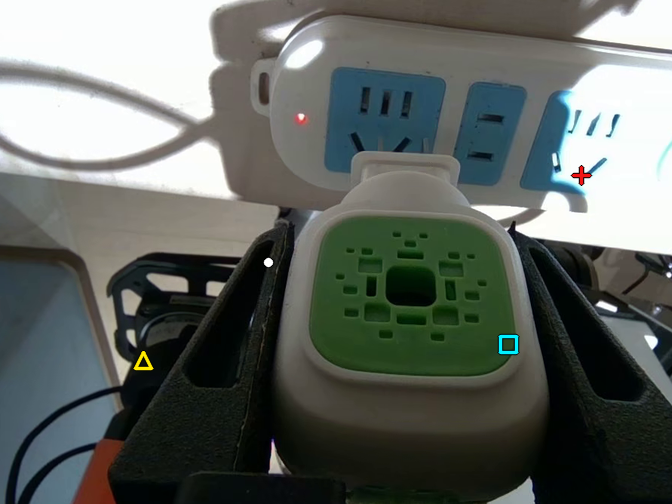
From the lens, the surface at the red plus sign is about 17.3 cm away.
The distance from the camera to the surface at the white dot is 10.6 cm.
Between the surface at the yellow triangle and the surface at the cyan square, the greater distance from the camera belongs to the surface at the yellow triangle.
